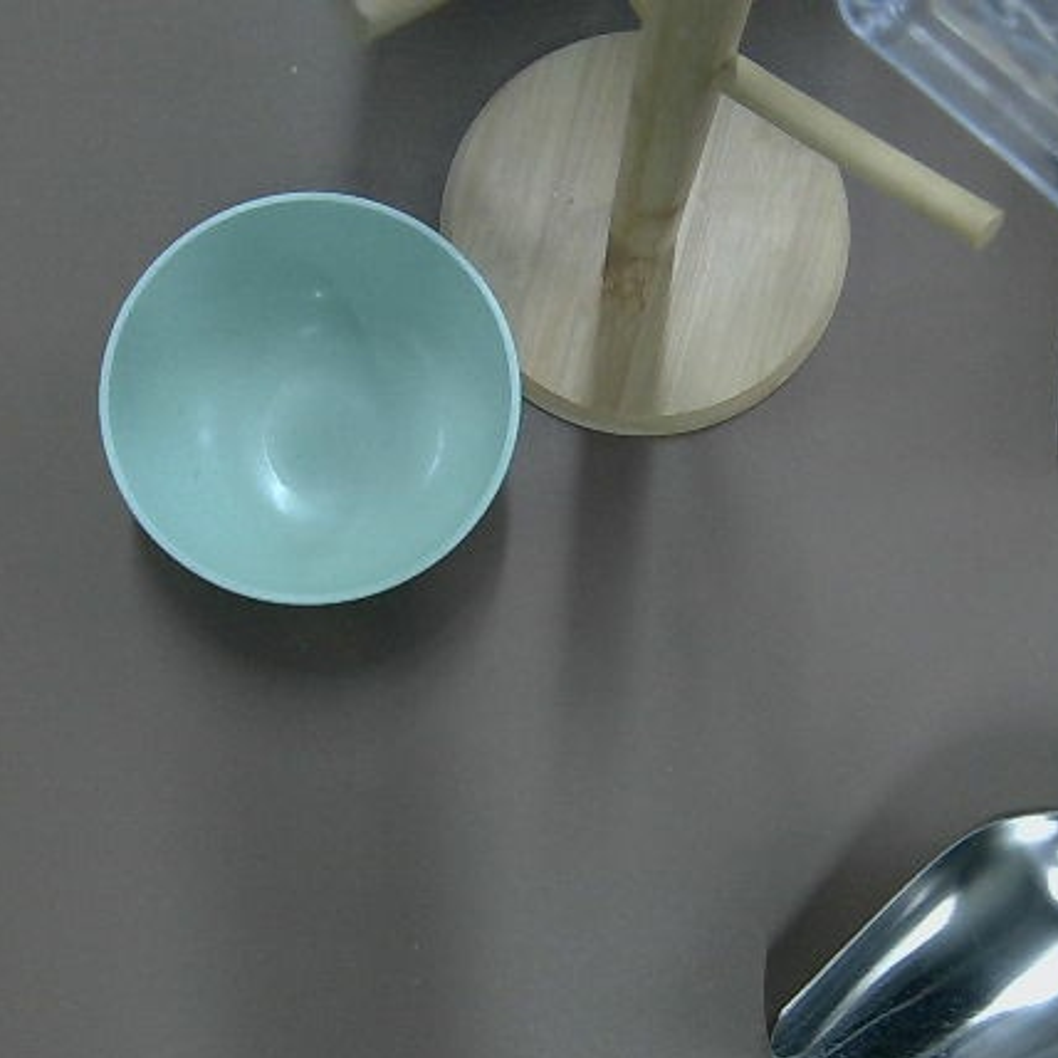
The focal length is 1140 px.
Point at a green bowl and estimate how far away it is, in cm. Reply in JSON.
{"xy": [312, 389], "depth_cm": 41.1}
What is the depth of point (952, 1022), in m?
0.390
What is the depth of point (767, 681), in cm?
41.6
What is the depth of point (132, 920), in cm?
40.8
